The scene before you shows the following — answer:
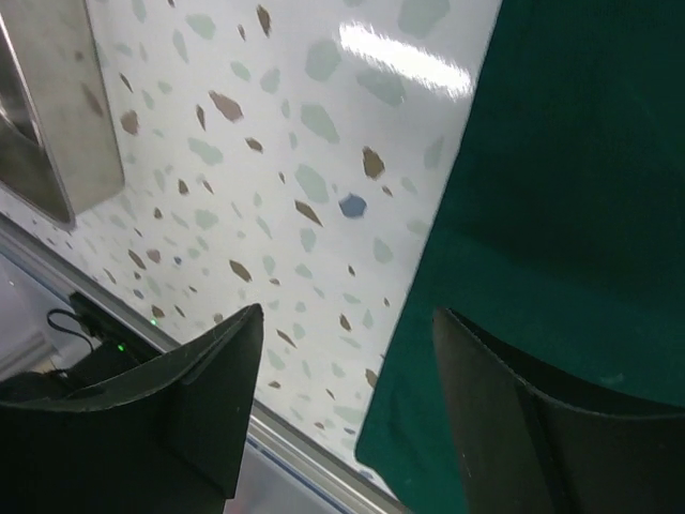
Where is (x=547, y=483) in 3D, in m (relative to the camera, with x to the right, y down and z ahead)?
(0.031, 0.034, 0.065)

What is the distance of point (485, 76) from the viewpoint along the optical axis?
0.135 metres

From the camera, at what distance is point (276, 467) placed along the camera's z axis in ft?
1.549

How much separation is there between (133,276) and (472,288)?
12.83 inches

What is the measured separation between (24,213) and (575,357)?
1.740 feet

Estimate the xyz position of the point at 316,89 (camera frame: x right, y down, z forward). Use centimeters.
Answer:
(-1.5, -7.3, 17.5)

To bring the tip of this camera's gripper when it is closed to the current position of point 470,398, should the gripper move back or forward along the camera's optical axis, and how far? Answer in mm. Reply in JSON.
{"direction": "back", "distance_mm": 43}

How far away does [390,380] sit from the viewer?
0.844 feet

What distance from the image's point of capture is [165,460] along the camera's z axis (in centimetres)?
7.3

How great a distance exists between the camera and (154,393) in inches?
2.80

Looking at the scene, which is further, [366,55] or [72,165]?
[72,165]

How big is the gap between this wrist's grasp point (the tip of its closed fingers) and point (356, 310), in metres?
0.095

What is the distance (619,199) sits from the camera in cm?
13.5

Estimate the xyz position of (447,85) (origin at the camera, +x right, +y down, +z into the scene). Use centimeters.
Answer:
(3.4, -6.2, 14.6)

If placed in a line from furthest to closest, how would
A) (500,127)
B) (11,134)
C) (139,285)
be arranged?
(139,285) > (11,134) > (500,127)

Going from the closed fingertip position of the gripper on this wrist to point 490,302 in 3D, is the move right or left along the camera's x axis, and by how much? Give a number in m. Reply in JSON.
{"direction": "right", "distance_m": 0.063}

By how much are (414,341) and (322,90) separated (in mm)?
132

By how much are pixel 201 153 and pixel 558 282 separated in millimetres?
193

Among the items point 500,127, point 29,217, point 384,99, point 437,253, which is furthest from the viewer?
point 29,217

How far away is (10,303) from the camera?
652 mm

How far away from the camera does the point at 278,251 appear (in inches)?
9.87

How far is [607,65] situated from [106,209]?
35.0cm

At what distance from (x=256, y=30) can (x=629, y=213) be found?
15.8 centimetres

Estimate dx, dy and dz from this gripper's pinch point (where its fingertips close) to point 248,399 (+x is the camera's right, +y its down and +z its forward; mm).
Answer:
(-30, 24, -19)

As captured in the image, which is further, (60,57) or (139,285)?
(139,285)

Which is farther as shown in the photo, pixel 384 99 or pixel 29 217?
pixel 29 217

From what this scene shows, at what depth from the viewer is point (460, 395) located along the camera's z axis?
117 mm
